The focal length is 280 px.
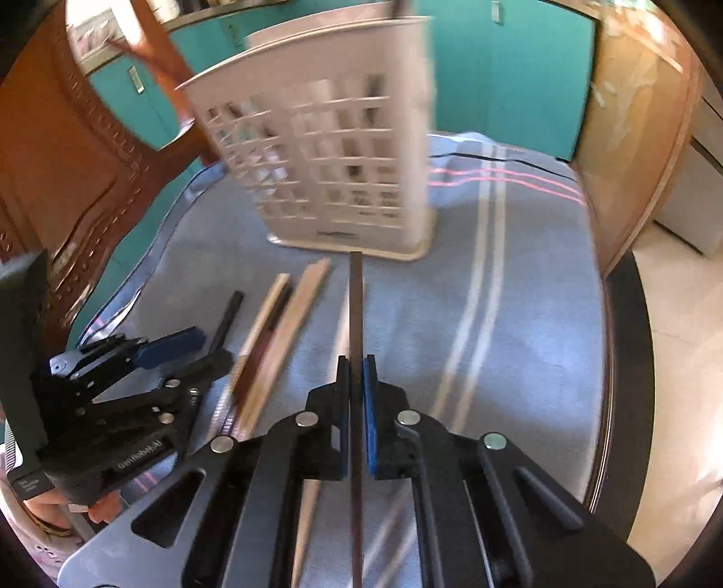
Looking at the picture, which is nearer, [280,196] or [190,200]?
[280,196]

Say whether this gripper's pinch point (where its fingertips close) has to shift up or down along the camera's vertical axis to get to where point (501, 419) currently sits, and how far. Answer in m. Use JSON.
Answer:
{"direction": "down", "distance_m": 0.023}

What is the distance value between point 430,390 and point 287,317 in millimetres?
94

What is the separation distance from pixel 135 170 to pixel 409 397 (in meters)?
0.32

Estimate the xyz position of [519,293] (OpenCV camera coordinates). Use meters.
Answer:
(0.093, 0.000, 0.138)

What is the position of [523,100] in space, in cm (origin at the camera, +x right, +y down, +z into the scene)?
(67.2, -78.1, 75.7)

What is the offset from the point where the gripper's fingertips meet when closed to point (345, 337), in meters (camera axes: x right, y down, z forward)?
(-0.007, -0.013, 0.024)

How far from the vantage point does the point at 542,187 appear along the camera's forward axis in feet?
0.56

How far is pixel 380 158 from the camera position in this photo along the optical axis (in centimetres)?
10.5

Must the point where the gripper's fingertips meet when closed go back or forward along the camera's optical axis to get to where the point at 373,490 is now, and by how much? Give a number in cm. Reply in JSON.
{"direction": "back", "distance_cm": 2.4}

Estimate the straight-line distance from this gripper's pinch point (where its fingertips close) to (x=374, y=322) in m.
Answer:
0.03

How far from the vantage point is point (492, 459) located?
57 millimetres

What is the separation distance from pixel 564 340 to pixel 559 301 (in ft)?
0.08

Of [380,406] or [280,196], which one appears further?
[280,196]

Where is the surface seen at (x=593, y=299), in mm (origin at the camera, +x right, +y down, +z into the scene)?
(139, 3, 119)

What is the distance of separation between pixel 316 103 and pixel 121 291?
0.812 feet

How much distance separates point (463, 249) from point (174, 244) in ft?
0.82

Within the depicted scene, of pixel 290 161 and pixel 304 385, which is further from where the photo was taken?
pixel 304 385

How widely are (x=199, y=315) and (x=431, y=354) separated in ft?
0.53

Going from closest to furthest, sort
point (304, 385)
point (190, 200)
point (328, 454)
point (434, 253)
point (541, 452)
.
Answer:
point (328, 454) → point (541, 452) → point (304, 385) → point (434, 253) → point (190, 200)

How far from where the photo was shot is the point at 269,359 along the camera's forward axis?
15.5 cm

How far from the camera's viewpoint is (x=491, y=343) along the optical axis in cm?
13.0

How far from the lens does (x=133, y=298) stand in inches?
7.69

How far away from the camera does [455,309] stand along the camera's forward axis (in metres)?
0.15

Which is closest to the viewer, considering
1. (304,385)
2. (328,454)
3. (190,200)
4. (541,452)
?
(328,454)

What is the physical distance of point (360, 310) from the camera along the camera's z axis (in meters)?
0.14

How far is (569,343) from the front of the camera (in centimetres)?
11.3
